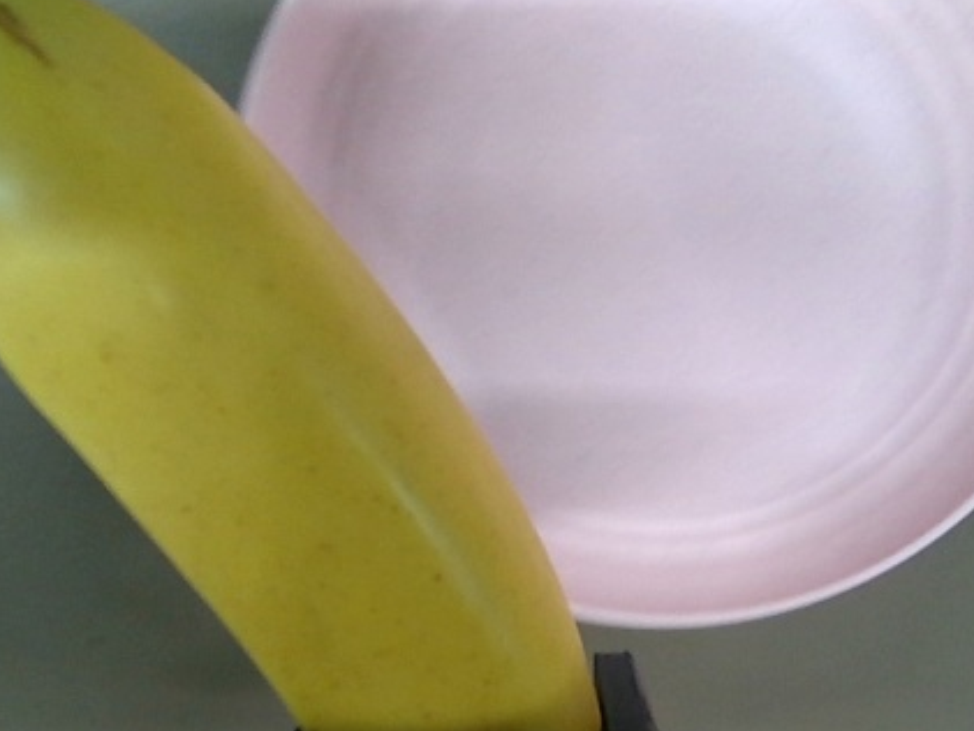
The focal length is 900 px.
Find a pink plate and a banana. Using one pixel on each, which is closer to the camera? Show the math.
Pink plate: pixel (713, 121), depth ≈ 20.6 cm
Banana: pixel (121, 241), depth ≈ 8.3 cm
Compare the depths: 8.3 < 20.6
Closer to the camera: banana
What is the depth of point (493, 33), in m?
0.203
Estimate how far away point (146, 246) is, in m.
0.084
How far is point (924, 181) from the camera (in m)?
0.206
